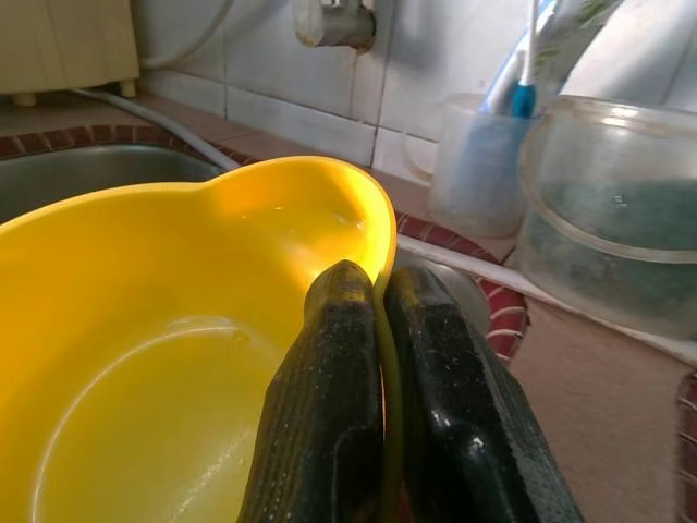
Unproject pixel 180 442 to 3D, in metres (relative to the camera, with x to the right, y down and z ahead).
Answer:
(-0.049, 0.054, 0.126)

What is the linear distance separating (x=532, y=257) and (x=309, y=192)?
5.79 inches

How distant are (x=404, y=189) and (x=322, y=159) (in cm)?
24.0

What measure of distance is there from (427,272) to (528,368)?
5.04 inches

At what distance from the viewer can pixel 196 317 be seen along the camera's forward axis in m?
0.147

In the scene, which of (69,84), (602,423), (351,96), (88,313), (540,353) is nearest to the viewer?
(88,313)

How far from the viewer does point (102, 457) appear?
125 millimetres

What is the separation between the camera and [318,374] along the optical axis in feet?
0.195

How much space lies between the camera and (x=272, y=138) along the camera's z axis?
17.33 inches

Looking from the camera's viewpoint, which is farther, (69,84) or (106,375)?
(69,84)

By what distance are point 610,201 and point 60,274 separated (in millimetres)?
212

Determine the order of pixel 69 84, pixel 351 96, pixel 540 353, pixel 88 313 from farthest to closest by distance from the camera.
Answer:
pixel 69 84 → pixel 351 96 → pixel 540 353 → pixel 88 313

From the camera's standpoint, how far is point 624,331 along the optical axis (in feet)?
0.690

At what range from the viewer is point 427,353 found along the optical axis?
6.5 cm

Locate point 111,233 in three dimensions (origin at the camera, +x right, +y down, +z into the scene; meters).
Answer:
(-0.068, -0.006, 0.126)

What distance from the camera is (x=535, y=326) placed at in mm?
218

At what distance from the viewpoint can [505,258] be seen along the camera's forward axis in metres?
0.262

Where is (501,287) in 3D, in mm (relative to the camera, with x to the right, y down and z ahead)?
(87, 18, 245)

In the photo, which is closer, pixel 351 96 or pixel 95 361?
pixel 95 361

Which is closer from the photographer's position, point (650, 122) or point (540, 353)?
point (650, 122)

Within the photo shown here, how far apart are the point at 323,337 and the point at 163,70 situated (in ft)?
1.785

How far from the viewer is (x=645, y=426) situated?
16.9 centimetres
